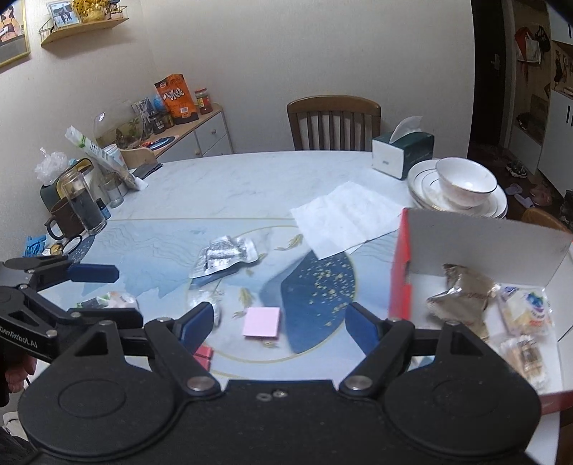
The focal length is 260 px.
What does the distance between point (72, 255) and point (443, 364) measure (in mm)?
739

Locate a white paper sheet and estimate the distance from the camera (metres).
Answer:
(344, 218), 0.450 metres

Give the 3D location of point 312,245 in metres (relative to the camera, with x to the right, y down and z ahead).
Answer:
(0.050, 0.001, 0.419)

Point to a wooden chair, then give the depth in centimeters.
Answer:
(333,122), 118.5 centimeters

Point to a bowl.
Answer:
[462,186]

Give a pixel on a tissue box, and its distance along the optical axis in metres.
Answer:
(401, 152), 0.479 metres

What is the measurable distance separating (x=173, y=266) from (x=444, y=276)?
42.8cm

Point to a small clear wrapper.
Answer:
(204, 299)

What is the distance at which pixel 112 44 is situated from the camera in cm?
80.5

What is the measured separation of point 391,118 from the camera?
110.4 cm

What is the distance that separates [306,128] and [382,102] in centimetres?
40.5

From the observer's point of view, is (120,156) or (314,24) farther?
(314,24)

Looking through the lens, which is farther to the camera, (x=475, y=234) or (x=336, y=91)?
(x=336, y=91)

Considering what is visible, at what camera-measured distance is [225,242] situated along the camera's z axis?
0.429 m

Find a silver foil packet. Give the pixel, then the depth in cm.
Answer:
[224, 254], 41.3 cm

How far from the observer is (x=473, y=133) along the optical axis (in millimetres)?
2174

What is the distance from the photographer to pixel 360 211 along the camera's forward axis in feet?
1.505

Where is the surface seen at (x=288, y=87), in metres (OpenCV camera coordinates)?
(0.040, -0.757, 1.125)

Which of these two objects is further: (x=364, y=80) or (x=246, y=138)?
(x=246, y=138)

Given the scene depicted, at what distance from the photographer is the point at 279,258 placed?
40.9 cm

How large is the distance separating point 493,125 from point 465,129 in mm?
1906

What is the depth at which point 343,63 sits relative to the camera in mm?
983

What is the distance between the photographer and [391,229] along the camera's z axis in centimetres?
41.6
